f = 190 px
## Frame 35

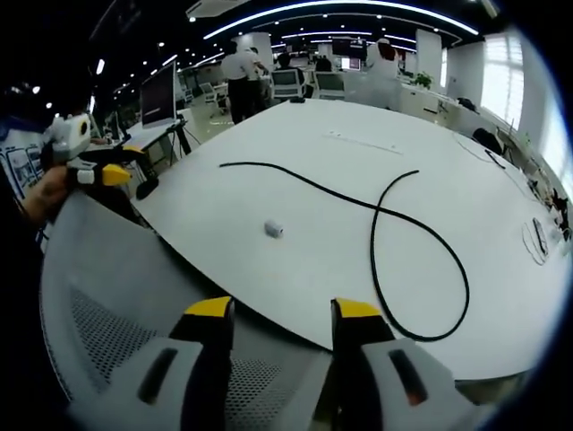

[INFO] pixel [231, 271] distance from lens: 29 centimeters
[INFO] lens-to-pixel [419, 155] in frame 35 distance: 48 centimeters
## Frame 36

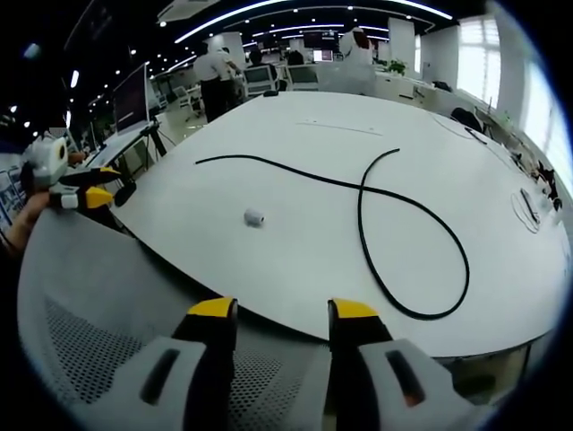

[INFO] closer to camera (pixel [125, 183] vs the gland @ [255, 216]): the gland @ [255, 216]
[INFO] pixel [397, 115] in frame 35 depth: 79 centimeters
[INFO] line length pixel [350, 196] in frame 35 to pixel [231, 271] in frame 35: 27 centimeters
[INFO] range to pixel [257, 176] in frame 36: 40 centimeters
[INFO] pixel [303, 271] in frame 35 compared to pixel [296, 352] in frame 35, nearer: pixel [296, 352] in frame 35
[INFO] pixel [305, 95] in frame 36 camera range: 91 centimeters
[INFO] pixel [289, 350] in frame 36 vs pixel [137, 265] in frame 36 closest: pixel [289, 350] in frame 36
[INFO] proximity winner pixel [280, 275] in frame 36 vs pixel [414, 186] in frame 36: pixel [280, 275] in frame 36
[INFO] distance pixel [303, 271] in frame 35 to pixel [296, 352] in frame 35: 12 centimeters
